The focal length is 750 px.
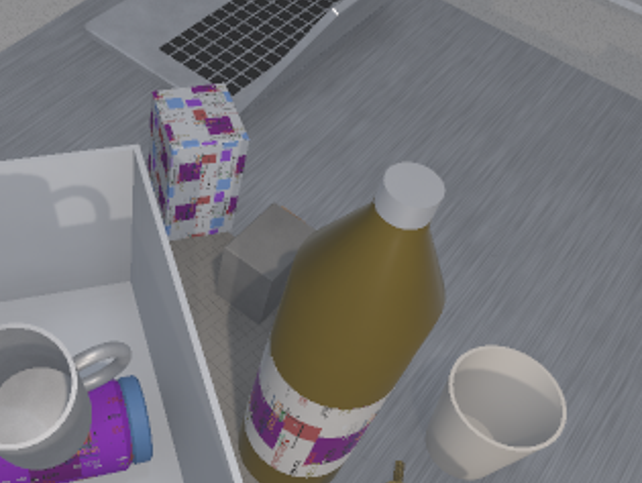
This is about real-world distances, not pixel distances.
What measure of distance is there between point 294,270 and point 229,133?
0.252 meters

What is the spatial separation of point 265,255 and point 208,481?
223mm

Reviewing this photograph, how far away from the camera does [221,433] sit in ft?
1.401

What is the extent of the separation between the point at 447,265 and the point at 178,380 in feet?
1.129

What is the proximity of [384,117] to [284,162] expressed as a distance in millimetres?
144

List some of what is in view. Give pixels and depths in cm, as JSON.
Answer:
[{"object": "laptop", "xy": [255, 11], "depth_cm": 95.5}, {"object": "bottle", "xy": [345, 333], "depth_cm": 41.2}]

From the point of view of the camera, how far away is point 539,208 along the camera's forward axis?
0.855m

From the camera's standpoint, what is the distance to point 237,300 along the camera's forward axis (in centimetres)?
67.8

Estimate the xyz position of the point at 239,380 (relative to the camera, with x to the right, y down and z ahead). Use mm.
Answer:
(-70, 119, 643)

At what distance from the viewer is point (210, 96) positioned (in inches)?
26.58

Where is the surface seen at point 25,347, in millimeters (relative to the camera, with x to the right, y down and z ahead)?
(-188, 67, 457)

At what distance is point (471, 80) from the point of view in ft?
3.188

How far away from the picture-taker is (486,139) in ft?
2.981

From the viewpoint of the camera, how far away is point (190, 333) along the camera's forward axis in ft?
1.525

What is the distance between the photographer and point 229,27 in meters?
0.925
